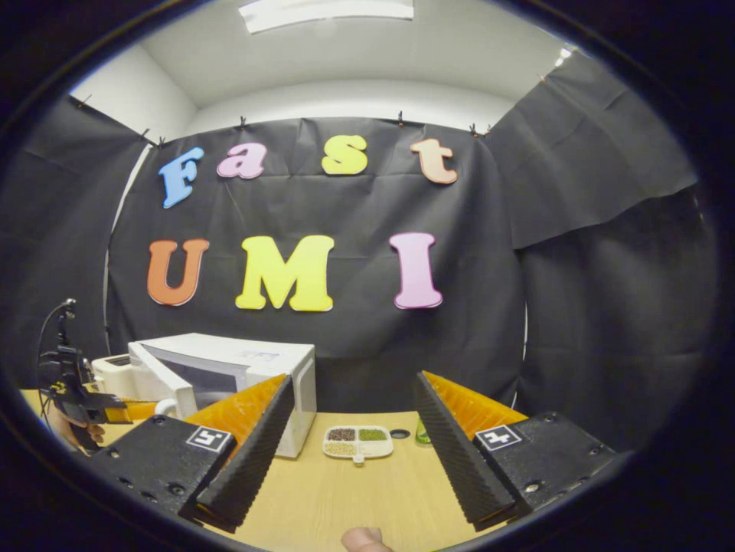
Q1. Estimate the camera's range to the surface at 521,397. [cm] Round it.
A1. 76

Q2. Report the depth value at the surface at 208,438. [cm] Round it.
A2. 5

Q3. Could you check if the surface at 308,385 is closer to the camera than 78 cm? Return a boolean.
A3. true

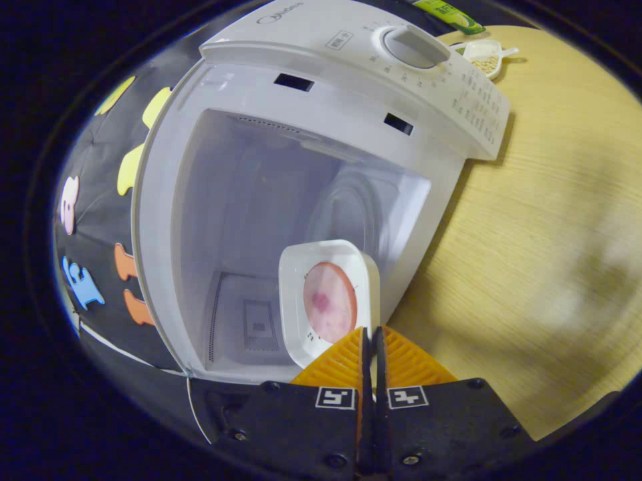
Q4. Estimate the camera's range to the surface at 311,248. [cm] Round it.
A4. 20

Q5. Report the depth value at the surface at 296,390. [cm] Round it.
A5. 6

Q6. Could you check if the surface at 444,174 is closer to the camera than 40 cm? Return a boolean.
A6. true

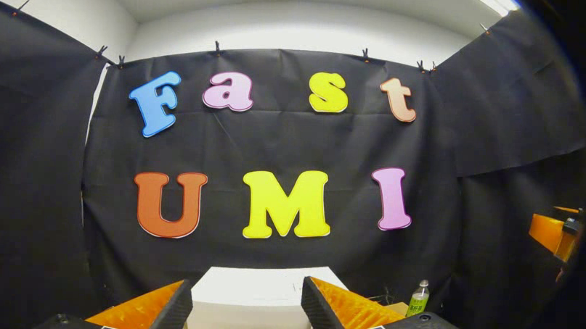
Q7. Estimate the camera's range to the surface at 446,191. [cm] Round it.
A7. 100

Q8. Report the depth value at the surface at 115,185. [cm] Round it.
A8. 77

Q9. Could you check if the surface at 226,176 is closer to the camera than 200 cm? Return a boolean.
A9. true

